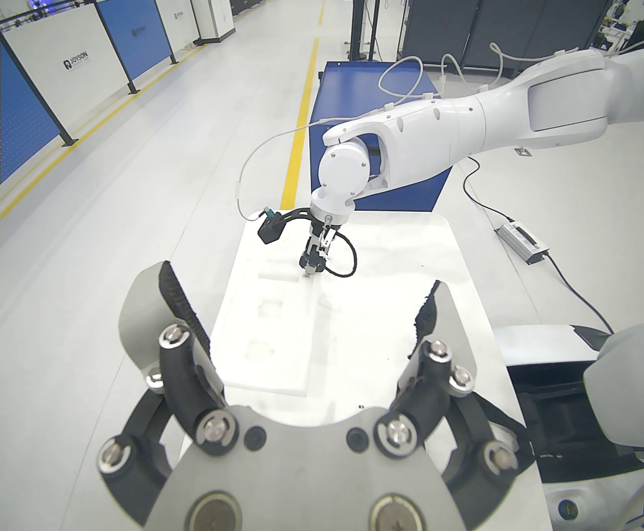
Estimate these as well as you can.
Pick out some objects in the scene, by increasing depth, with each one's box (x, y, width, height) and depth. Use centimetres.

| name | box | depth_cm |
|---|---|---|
| white foam tray | [211, 221, 109, 175] | 48.2 |
| blue partition panel | [309, 61, 142, 150] | 79.0 |
| silver power adapter | [496, 221, 53, 43] | 129.2 |
| blue partition panel | [98, 0, 73, 79] | 306.0 |
| white partition panel | [156, 0, 43, 52] | 386.3 |

